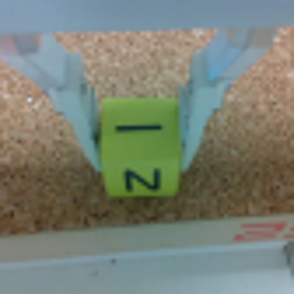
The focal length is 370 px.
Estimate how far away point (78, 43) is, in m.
0.236
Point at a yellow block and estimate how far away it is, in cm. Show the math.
Location: (141, 145)
Edge pixels: (141, 99), (141, 194)
Size in the image = 194 − 99 = 95 px
True size ≈ 4.3 cm
Distance from the camera = focal length × true size ÷ size in the image = 370 × 4.3 ÷ 95 = 16.7 cm
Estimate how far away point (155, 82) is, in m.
0.220
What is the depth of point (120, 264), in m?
0.274
